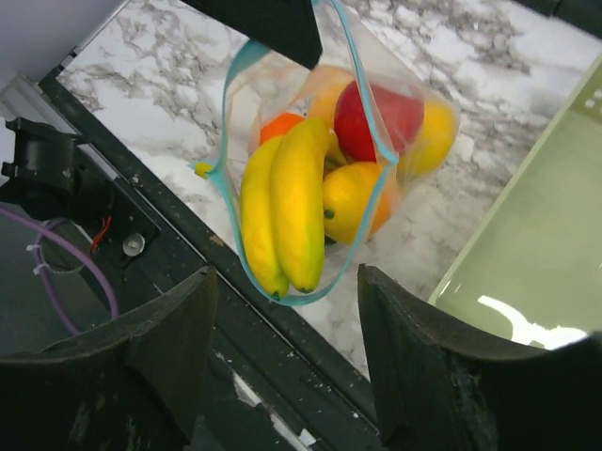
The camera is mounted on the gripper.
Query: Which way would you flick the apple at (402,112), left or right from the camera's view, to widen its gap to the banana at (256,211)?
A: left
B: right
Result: B: right
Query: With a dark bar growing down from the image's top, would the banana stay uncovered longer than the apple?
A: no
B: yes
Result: B: yes
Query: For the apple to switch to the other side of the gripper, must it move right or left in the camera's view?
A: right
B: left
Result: B: left
